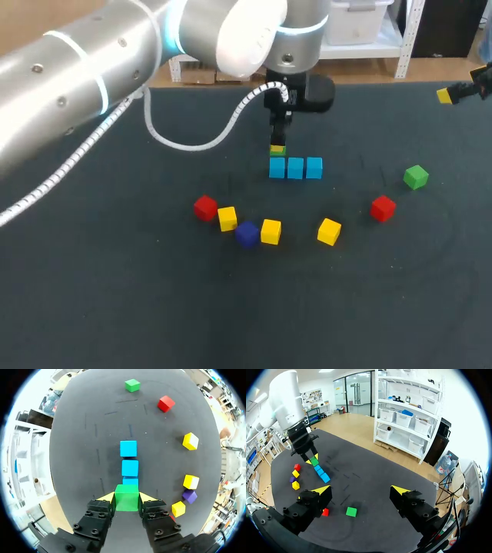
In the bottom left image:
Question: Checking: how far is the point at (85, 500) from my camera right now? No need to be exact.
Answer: around 20 cm

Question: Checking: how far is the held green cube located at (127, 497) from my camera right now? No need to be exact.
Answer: around 9 cm

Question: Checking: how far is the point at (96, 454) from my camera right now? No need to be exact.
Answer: around 19 cm

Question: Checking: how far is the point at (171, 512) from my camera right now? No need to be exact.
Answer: around 18 cm

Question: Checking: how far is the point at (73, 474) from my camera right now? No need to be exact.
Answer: around 19 cm

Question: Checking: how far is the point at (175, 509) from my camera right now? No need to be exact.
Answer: around 16 cm

